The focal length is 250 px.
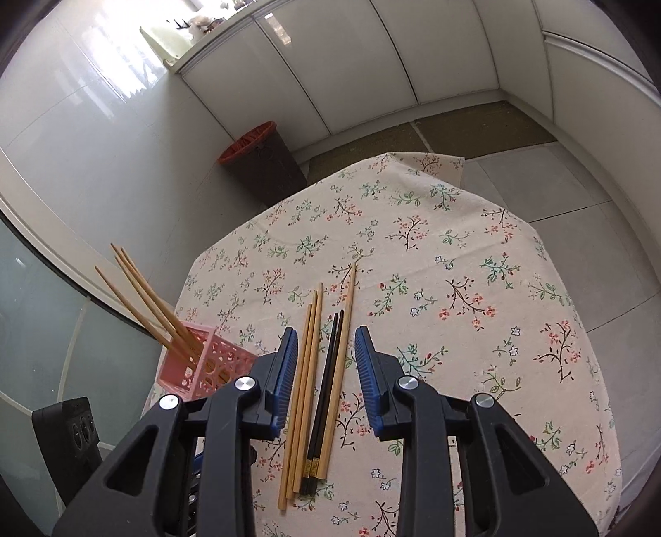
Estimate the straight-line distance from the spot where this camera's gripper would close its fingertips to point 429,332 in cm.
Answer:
13.0

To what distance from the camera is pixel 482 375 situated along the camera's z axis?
171 millimetres

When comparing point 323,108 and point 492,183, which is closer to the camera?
point 492,183

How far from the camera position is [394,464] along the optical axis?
16.4cm

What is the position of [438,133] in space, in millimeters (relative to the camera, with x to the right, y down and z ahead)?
(434, -539, 801)

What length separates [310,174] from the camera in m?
1.030

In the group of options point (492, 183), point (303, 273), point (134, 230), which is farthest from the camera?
point (492, 183)

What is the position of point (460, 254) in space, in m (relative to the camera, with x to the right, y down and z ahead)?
(0.142, -0.021, 0.243)

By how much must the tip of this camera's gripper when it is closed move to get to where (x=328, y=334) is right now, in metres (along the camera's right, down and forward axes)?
(0.002, 0.029, 0.141)

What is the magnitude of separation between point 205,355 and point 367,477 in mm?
177

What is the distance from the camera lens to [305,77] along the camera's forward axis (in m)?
0.771

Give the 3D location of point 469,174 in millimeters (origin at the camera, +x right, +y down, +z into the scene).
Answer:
(429, -296, 629)

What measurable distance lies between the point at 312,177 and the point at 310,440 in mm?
982

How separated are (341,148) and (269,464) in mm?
1136

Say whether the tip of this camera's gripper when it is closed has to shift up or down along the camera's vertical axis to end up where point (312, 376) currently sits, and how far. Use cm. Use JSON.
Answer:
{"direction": "down", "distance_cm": 6.9}

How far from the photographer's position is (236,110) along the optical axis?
882 millimetres

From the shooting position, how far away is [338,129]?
3.186 feet

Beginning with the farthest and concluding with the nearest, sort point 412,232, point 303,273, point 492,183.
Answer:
point 492,183
point 303,273
point 412,232

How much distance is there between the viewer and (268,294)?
0.352 m

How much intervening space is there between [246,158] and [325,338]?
749 millimetres

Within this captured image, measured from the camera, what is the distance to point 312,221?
380mm

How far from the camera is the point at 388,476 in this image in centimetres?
15.9

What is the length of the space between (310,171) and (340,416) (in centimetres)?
101.3

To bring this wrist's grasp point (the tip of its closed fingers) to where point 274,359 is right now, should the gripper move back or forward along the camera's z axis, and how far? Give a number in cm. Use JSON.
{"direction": "back", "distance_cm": 3.5}

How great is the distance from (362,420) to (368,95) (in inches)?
41.73

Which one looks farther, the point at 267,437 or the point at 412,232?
the point at 412,232

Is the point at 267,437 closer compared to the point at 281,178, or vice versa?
the point at 267,437
